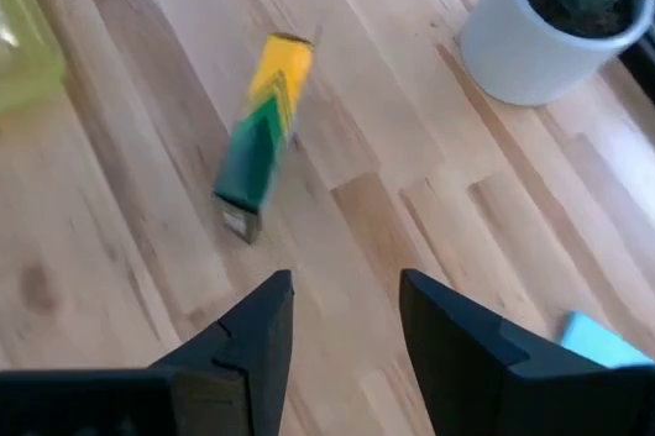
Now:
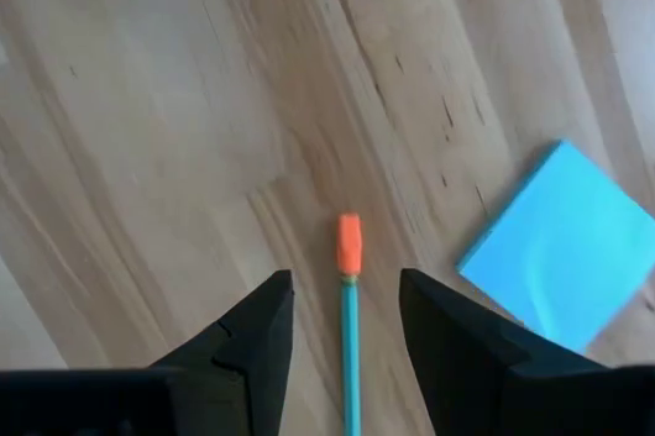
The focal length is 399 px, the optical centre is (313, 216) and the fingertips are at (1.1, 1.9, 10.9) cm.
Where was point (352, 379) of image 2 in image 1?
out of view
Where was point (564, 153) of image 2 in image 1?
[581, 321]
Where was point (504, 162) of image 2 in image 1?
[543, 328]
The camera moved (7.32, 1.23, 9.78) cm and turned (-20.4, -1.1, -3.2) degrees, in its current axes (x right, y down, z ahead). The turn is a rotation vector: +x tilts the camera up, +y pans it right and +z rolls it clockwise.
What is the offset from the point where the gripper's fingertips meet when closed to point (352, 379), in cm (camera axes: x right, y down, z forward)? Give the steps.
In image 1: out of view, so can't triangulate
Estimated depth: about 18.9 cm
Right of the camera = (x - centre x) * depth / focal length = (352 - 313) * 18.9 / 399 = 1.8 cm
Down from the camera = (y - centre y) * depth / focal length = (379 - 216) * 18.9 / 399 = 7.7 cm
From the fingertips = (right, down, depth) - fingertips = (1.8, 7.7, 18.9) - (1.1, 1.9, 10.9) = (0.7, 5.8, 8.0) cm
Between the fingers? no
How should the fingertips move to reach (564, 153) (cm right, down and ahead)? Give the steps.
In image 1: (581, 321)
Lens distortion: small
Without the rotation = (581, 321) rotated by (20.4, 1.1, 3.2) degrees = (580, 192)
Disparity in y = 192 - 153 = 39 px
Pixels from centre = 192 - 216 = -24 px
Depth = (focal length * move down - pixels from centre * move ahead) / disparity = (399 * 1.23 - (-24) * 9.78) / 39 = (490.77 - (-234.72)) / 39 = 725.49 / 39 = 18.6 cm
Right of the camera = (x - centre x) * depth / focal length = (564 - 313) * 18.6 / 399 = 11.7 cm
Down from the camera = (y - centre y) * depth / focal length = (153 - 216) * 18.6 / 399 = -2.9 cm
From the fingertips = (right, down, depth) - fingertips = (11.7, -2.9, 18.6) - (1.1, 1.9, 10.9) = (10.6, -4.8, 7.7) cm
Between the fingers? no
